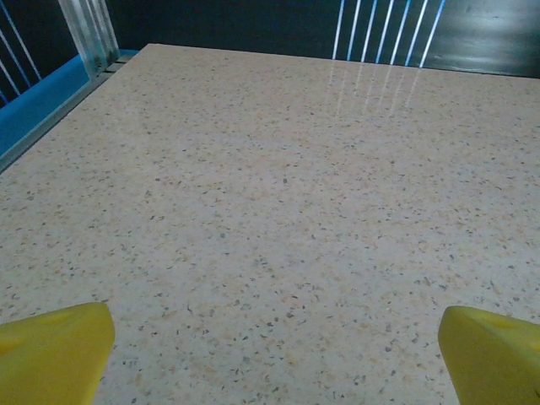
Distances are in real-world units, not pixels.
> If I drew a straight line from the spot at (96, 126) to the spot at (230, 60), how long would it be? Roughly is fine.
approximately 19 cm
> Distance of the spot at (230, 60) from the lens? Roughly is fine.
approximately 42 cm
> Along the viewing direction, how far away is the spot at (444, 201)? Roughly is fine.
approximately 25 cm
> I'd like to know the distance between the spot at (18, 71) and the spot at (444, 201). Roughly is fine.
approximately 45 cm
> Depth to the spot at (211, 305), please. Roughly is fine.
approximately 18 cm
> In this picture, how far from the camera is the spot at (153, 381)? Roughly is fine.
approximately 16 cm
